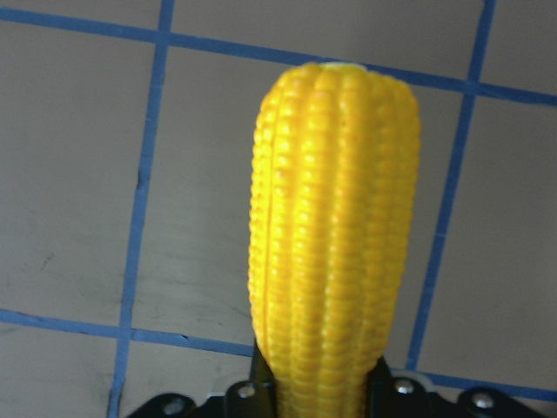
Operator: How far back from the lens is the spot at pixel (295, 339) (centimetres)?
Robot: It's 11.8 centimetres away.
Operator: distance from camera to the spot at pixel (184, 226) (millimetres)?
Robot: Looks like 321 millimetres.
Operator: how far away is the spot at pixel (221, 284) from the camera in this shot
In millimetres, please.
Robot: It's 327 millimetres away.
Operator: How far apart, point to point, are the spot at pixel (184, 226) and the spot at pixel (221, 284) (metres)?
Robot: Around 0.055 metres.
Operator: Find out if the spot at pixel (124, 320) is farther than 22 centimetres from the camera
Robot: Yep
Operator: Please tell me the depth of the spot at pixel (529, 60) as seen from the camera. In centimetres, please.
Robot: 30.7 centimetres or so.
